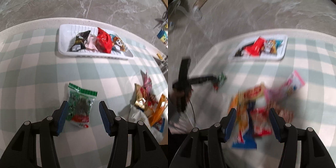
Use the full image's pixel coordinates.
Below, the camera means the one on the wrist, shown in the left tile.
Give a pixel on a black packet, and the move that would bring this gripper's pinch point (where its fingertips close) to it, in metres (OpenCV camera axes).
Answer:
(79, 41), offset (-0.012, -0.161, 0.083)

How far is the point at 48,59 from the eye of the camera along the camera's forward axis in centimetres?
20.8

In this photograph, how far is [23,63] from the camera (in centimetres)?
18.1

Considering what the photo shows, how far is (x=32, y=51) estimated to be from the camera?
209 millimetres

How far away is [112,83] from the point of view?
222 mm

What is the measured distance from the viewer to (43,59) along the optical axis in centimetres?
20.4

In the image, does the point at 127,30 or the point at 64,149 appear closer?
the point at 64,149

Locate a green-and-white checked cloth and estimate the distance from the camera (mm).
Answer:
[34,77], 174 mm

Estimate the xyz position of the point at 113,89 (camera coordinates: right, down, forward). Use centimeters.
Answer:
(8.2, 1.5, 21.4)

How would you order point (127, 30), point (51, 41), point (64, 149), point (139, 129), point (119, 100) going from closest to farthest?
point (139, 129), point (64, 149), point (119, 100), point (51, 41), point (127, 30)

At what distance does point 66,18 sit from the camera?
0.263 metres

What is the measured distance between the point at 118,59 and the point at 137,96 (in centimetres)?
16.1

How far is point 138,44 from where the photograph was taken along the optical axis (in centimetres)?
45.2

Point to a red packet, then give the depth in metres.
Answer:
(103,40), 0.240 metres

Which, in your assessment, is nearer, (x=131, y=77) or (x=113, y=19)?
(x=131, y=77)

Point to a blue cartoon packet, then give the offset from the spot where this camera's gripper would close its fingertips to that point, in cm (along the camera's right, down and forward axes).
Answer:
(118,42), offset (14.1, -20.2, 14.0)

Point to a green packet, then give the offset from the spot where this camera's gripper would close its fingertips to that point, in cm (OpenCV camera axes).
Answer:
[80,103], offset (-0.5, 0.6, 3.0)

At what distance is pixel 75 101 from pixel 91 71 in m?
0.103

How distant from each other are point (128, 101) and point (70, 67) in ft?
0.642

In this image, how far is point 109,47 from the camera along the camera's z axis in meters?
0.250

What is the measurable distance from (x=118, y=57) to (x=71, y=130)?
10.85 inches

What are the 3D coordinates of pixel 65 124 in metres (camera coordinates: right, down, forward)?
(-0.039, 0.085, 0.147)

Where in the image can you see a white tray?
(63,39)
